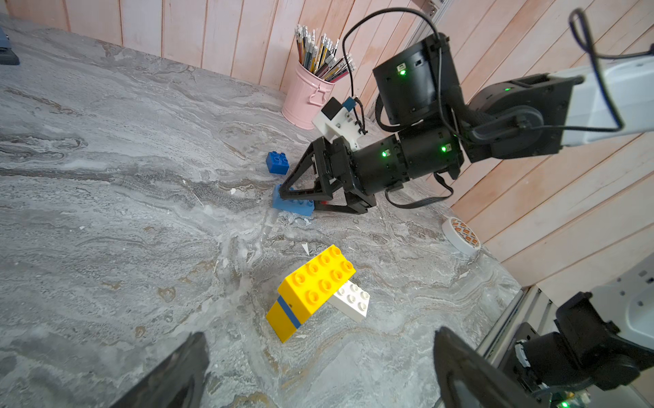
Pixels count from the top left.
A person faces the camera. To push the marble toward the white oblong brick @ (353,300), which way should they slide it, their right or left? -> Left.
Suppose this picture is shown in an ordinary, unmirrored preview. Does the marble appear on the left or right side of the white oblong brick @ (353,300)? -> Left.
